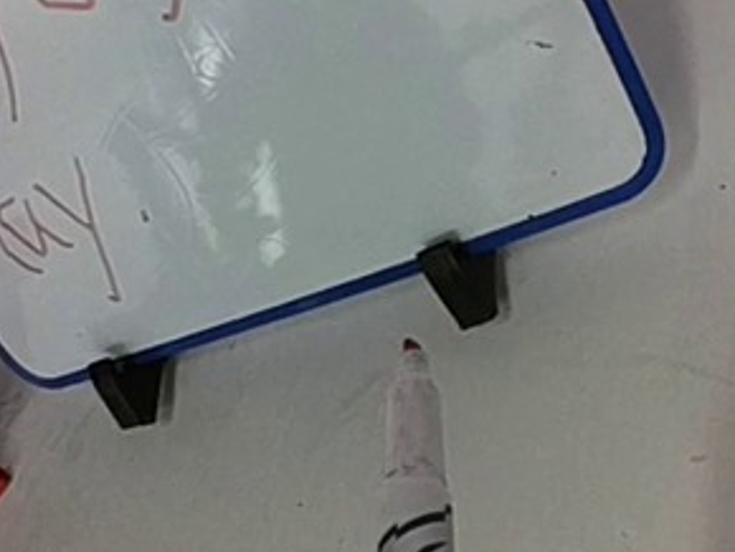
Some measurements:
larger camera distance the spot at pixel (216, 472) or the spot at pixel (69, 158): The spot at pixel (216, 472)
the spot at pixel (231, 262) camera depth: 0.313 m
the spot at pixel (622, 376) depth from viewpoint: 0.268 m
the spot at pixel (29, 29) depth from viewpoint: 0.268 m
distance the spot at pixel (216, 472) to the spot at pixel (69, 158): 0.136 m
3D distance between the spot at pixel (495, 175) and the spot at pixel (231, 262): 0.103 m
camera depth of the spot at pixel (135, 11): 0.257 m
